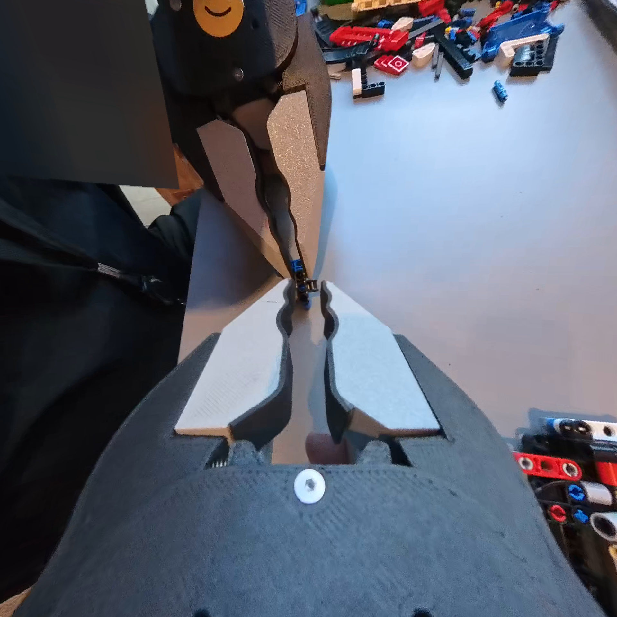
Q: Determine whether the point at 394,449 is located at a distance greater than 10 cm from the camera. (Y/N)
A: N.
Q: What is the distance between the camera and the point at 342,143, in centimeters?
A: ~24.4 cm.
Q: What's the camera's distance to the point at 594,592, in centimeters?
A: ~9.9 cm.
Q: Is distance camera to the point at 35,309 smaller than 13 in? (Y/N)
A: Y.
